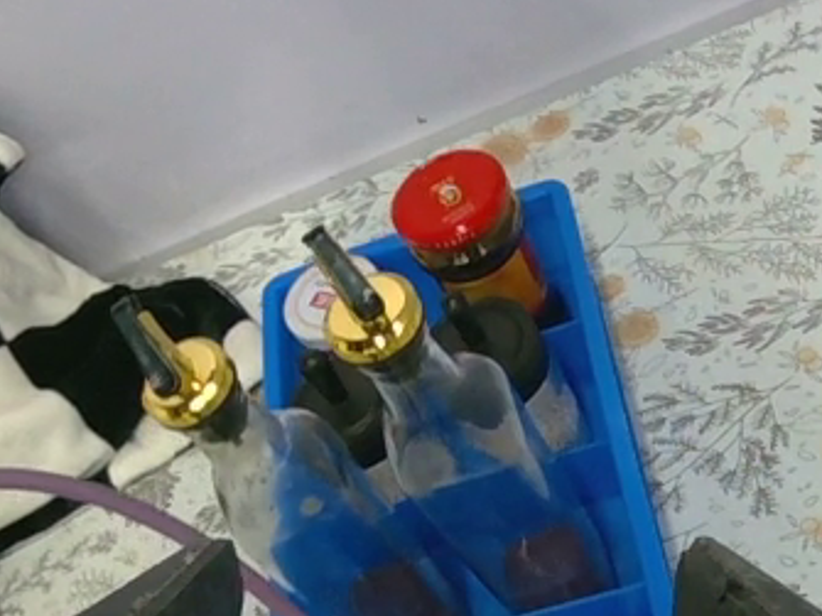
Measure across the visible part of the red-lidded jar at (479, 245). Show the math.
Physical span ≈ 5.5 cm
Opposite edges: (427, 267), (524, 227)
Span in the image = √((524 - 427)² + (267 - 227)²) = 105 px
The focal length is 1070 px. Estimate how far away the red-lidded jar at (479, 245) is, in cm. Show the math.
Depth = focal length · physical span / span in the image = 1070 · 5.5 / 105 = 56.0 cm
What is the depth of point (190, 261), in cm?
83.8
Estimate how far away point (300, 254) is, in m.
0.794
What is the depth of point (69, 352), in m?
0.730
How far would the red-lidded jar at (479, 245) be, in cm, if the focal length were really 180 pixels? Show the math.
Depth = focal length · physical span / span in the image = 180 · 5.5 / 105 = 9.4 cm
